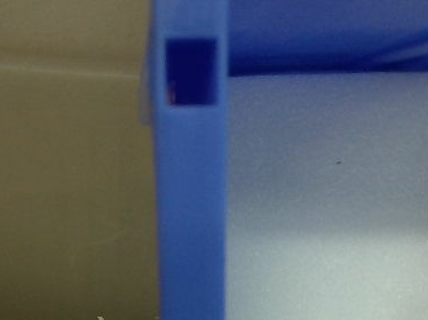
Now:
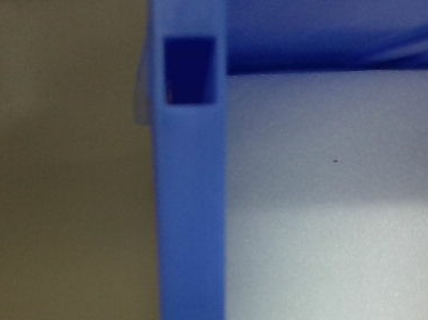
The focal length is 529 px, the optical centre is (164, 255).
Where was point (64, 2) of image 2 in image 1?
out of view
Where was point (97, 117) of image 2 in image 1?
out of view
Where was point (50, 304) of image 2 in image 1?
out of view
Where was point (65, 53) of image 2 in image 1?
out of view
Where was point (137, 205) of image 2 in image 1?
out of view
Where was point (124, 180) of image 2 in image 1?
out of view
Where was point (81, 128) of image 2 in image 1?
out of view
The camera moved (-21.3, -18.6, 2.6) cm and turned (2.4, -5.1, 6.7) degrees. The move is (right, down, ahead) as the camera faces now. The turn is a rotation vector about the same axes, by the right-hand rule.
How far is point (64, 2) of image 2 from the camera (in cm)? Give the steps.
Same point in image 1: out of view, so can't triangulate
Depth by eye ~ 28.5 cm
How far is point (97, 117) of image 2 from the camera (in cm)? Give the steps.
Same point in image 1: out of view, so can't triangulate
Depth by eye ~ 29.6 cm
